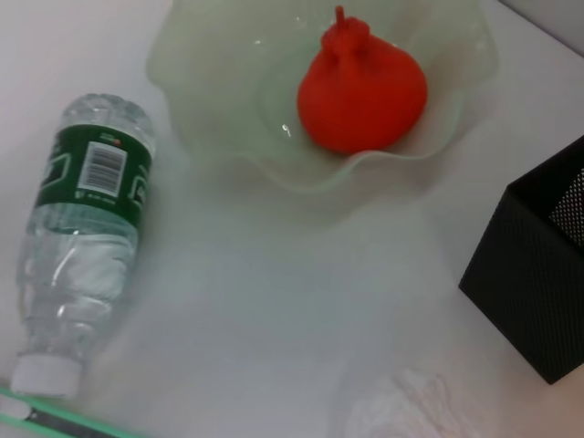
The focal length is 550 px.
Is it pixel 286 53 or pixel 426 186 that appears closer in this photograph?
pixel 426 186

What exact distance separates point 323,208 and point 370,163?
0.05 m

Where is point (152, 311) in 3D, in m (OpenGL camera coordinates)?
(-0.088, -0.055, -0.335)

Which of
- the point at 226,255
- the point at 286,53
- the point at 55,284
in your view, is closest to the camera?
the point at 55,284

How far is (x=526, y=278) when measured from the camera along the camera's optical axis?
25.4 centimetres

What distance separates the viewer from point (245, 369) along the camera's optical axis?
1.030ft

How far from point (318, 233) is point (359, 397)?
0.10 metres

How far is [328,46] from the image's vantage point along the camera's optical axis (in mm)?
334

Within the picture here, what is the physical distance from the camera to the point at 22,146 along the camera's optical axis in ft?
1.34

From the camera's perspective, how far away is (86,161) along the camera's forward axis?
31.8cm

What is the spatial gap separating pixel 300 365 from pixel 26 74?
1.051 ft

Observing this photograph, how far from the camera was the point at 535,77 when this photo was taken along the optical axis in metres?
0.40

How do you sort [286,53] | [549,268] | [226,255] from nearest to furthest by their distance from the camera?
[549,268], [226,255], [286,53]

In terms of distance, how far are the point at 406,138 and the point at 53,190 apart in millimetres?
213

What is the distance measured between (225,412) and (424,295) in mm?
131

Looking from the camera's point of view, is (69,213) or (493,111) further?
(493,111)

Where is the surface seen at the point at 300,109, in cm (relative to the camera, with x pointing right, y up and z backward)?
(0.2, 7.2, -36.2)

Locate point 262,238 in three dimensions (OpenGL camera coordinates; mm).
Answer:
(-23, -12, -353)

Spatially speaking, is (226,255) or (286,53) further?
(286,53)

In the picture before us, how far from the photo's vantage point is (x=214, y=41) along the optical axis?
0.40 meters

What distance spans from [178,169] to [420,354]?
20.1 centimetres

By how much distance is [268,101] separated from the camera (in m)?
0.40

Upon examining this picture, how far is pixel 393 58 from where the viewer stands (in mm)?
346
